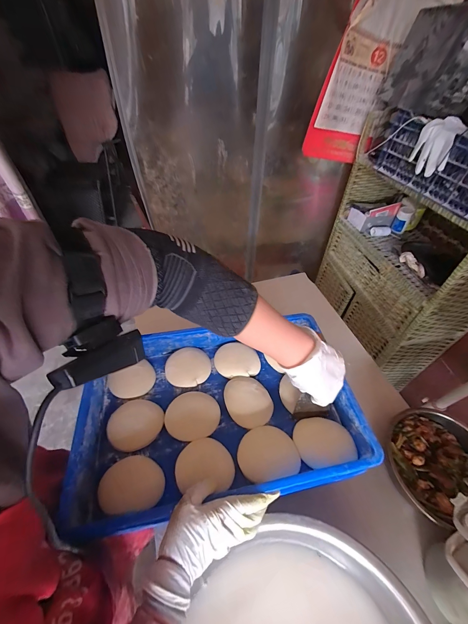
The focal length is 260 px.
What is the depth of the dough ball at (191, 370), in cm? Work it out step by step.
Endpoints: (164, 367), (211, 367)
True size ≈ 10.0 cm
Apparent size = 211 - 164 = 47 px
Distance = focal length * true size / apparent size = 260 * 10.0 / 47 = 55.3 cm
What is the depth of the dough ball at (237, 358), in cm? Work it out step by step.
Endpoints: (213, 361), (260, 362)
True size ≈ 10.1 cm
Apparent size = sqrt((260 - 213)^2 + (362 - 361)^2) = 47 px
Distance = focal length * true size / apparent size = 260 * 10.1 / 47 = 55.9 cm
